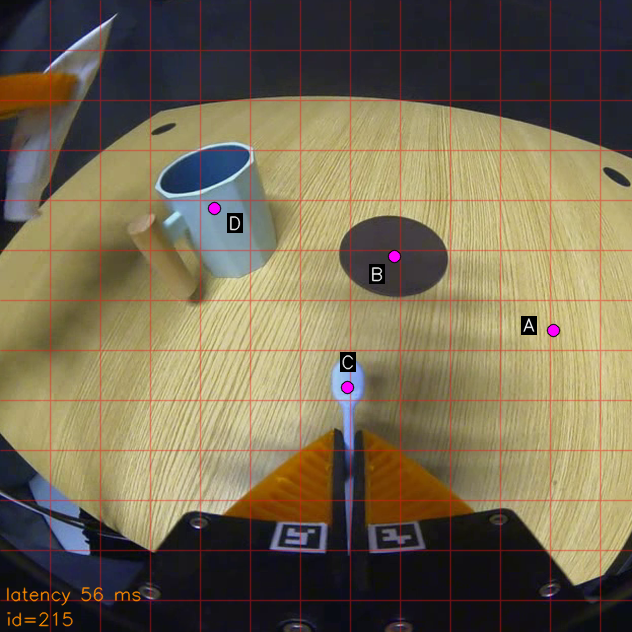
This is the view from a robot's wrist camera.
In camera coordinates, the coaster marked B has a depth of 10 inches.
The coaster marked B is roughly 3 inches across.
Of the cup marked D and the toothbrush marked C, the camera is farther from the cup.
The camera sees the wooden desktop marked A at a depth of 8 inches.
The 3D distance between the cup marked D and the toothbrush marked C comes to 6 inches.
